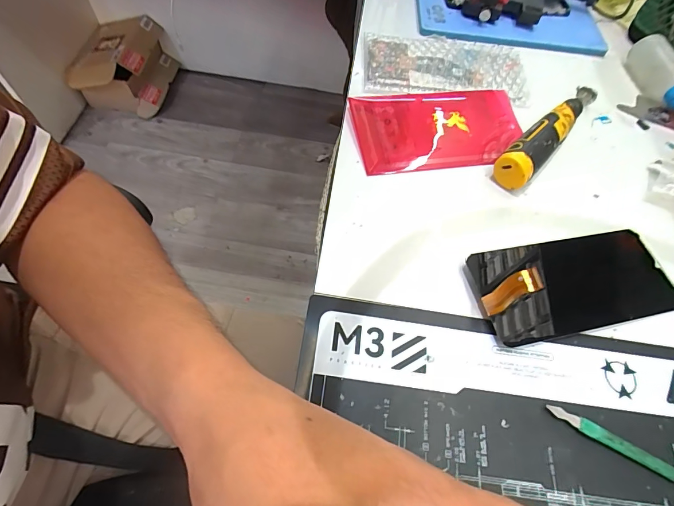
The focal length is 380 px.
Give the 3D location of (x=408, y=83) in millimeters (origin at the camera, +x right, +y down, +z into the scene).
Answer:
(71, -169, 380)

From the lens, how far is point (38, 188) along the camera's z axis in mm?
235

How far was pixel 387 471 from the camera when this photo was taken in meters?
0.124

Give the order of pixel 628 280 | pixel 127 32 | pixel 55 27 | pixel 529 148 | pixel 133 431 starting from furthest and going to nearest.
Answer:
pixel 127 32 → pixel 55 27 → pixel 628 280 → pixel 133 431 → pixel 529 148

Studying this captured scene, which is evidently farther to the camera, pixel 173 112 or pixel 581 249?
pixel 173 112

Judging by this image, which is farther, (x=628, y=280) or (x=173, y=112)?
(x=173, y=112)

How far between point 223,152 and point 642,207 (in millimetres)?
1263

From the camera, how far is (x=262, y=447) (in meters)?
0.123

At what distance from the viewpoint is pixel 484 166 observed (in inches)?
13.44

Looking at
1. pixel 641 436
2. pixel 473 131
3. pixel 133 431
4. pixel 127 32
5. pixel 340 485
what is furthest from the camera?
pixel 127 32

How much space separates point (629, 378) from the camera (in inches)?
9.97

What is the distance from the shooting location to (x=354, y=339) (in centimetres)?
25.3

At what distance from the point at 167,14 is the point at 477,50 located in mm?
1186

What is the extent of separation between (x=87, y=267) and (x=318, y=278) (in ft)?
0.462

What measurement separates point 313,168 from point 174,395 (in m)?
1.237

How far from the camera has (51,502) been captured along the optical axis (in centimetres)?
36.7

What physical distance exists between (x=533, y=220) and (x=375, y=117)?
0.165 meters

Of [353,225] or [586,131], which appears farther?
[586,131]

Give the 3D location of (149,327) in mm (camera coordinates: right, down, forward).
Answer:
(-88, 35, 178)

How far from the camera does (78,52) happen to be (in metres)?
1.169

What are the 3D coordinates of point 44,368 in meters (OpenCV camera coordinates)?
(-0.291, 0.114, 0.379)

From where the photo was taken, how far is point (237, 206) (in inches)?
48.73

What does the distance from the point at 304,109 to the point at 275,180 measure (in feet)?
1.173
